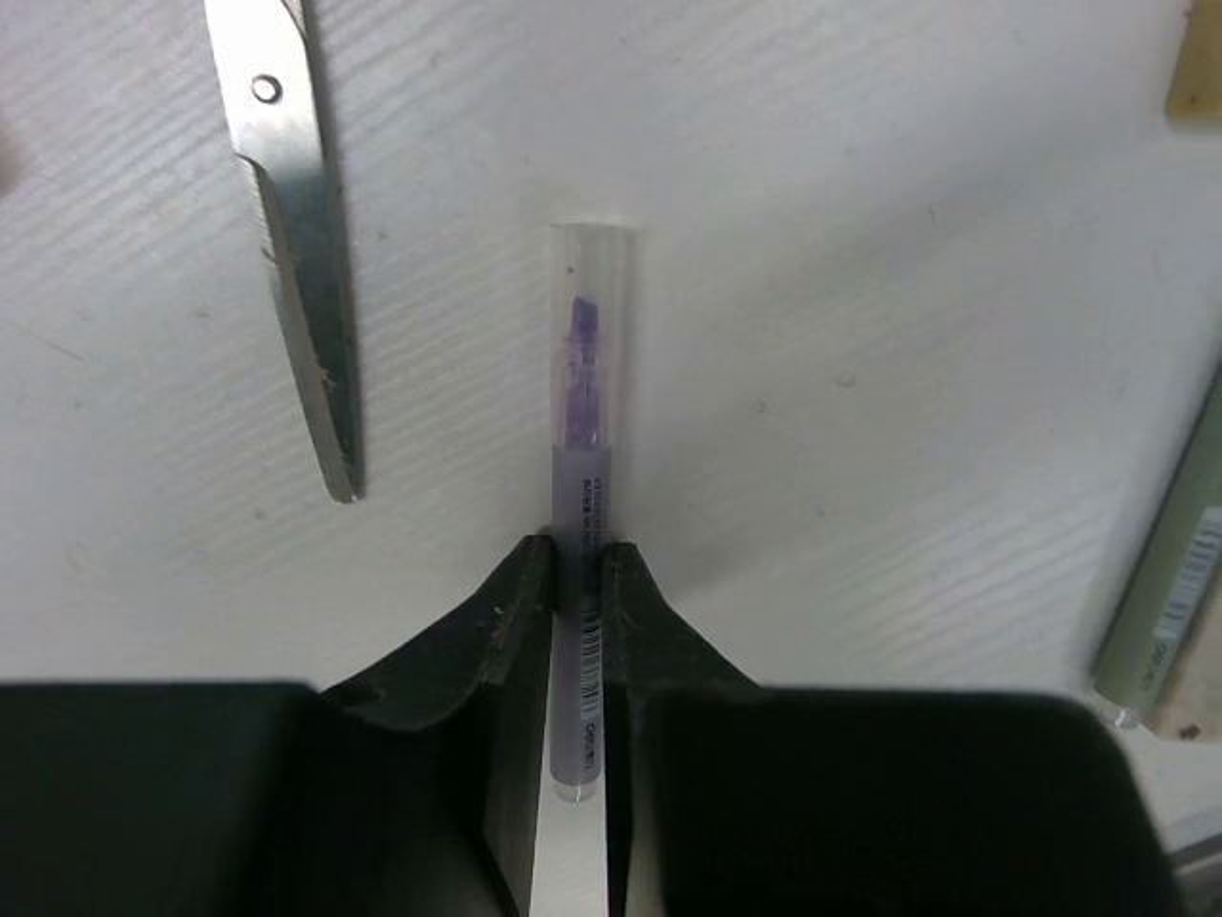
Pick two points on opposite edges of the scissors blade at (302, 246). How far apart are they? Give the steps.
Real size ≈ 1.4 cm
Opposite edges: (264, 254), (344, 238)
Size in pixels = √((344 - 264)² + (254 - 238)²) = 82 px
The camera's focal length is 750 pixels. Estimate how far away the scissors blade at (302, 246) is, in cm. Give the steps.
Distance = focal length · real size / size in pixels = 750 · 1.4 / 82 = 12.8 cm
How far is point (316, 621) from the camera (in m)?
0.15
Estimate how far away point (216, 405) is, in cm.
13.7
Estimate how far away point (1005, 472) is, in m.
0.15
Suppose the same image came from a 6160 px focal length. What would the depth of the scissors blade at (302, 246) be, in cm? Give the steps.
Distance = focal length · real size / size in pixels = 6160 · 1.4 / 82 = 105.2 cm
